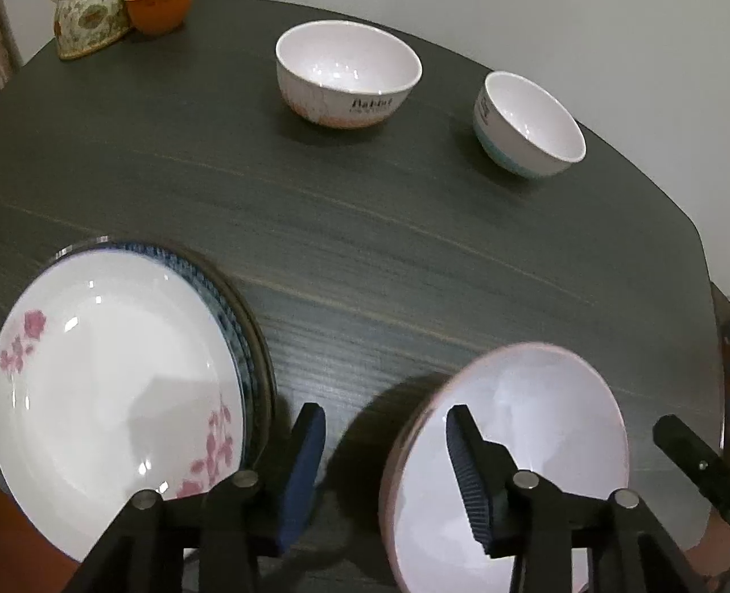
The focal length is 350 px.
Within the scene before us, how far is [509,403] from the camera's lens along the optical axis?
0.553ft

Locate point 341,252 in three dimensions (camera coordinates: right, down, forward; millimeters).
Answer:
(-16, -29, 229)

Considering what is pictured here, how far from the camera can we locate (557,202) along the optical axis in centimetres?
30.9

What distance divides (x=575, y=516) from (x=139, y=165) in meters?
0.310

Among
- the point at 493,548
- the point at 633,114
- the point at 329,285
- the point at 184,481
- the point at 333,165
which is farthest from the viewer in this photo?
the point at 633,114

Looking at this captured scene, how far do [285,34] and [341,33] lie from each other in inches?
2.14

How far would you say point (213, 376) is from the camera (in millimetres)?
164

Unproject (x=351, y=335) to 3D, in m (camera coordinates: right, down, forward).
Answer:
(-0.008, 0.024, 0.212)

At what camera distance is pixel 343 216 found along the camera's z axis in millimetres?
238

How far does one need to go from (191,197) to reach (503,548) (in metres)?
0.251

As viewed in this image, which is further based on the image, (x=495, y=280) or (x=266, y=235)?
(x=495, y=280)

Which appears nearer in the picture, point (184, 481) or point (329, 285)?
point (184, 481)

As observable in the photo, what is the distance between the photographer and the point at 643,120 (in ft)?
1.112

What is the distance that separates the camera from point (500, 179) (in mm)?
294

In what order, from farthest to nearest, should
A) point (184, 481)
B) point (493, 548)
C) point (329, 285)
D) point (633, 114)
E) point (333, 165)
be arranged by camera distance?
point (633, 114) > point (333, 165) > point (329, 285) > point (184, 481) > point (493, 548)

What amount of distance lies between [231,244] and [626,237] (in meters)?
0.420

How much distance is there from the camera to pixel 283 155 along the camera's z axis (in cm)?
24.4

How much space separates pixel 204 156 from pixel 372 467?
244 mm

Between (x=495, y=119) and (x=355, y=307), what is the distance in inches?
7.53

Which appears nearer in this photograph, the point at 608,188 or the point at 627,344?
the point at 627,344

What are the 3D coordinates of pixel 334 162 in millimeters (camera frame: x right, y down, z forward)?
(-24, -102, 253)

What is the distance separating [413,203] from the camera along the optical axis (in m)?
0.257

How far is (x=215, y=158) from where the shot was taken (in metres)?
0.230
